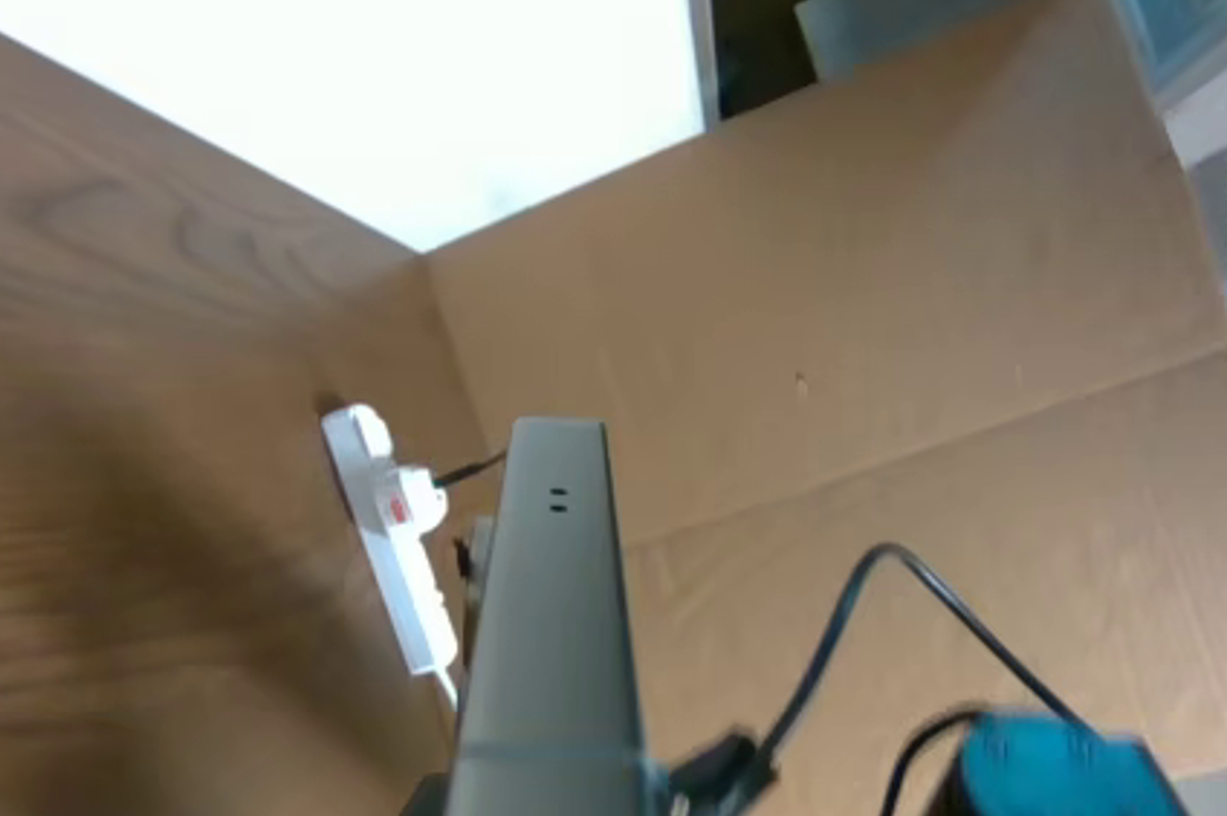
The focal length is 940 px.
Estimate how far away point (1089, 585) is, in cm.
96.4
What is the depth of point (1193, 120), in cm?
248.2
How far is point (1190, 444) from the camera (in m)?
0.93
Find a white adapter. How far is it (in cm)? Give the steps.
Location: (397, 502)
Edges: (362, 407), (453, 654)
Span in pixels = √((453 − 362)² + (654 − 407)²) = 263 px
Physical span ≈ 20.0 cm
Depth = focal length × physical span / span in pixels = 940 × 20.0 / 263 = 71.5 cm
